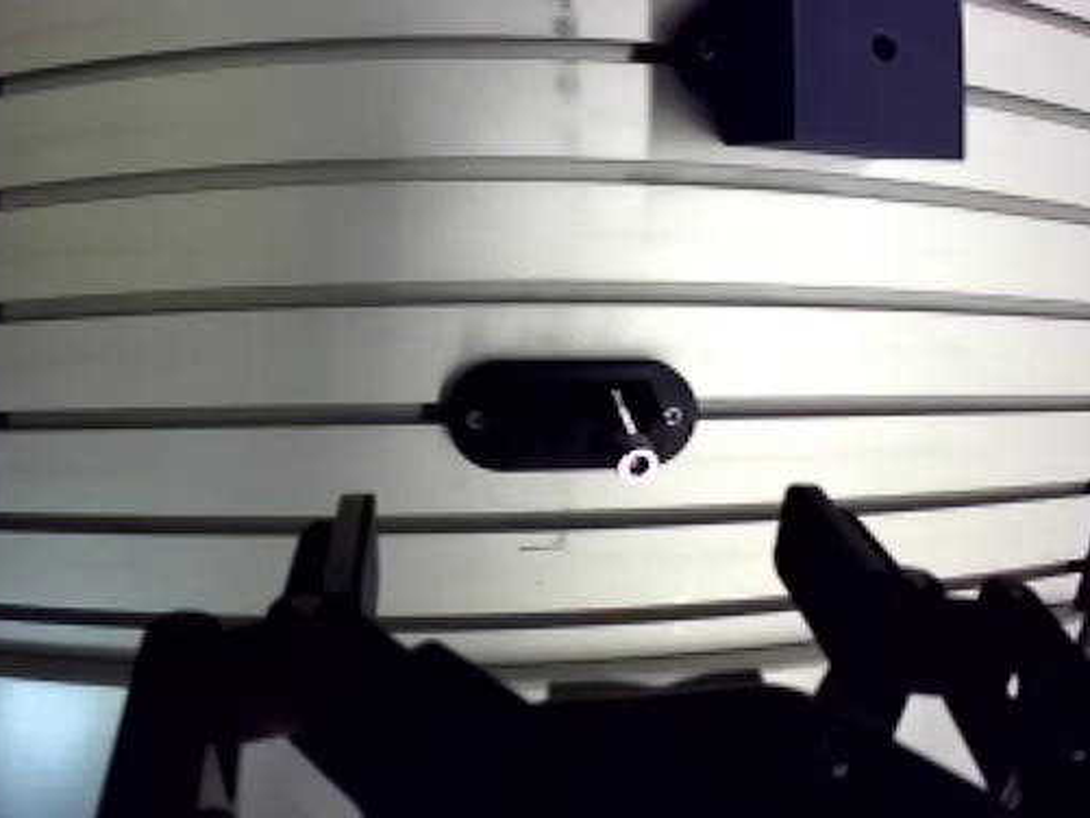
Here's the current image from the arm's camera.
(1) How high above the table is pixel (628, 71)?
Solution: 0.0 centimeters
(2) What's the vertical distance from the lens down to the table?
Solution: 33.4 centimeters
